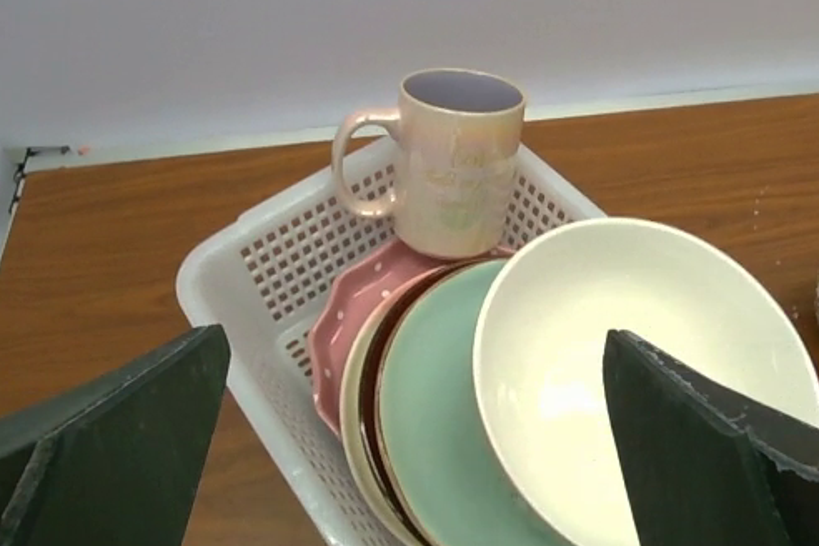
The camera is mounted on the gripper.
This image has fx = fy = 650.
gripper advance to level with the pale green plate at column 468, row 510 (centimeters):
4.4
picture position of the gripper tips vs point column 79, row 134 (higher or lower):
lower
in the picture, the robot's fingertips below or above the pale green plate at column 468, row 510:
above
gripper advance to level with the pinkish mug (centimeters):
24.7
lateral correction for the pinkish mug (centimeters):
1.4 right
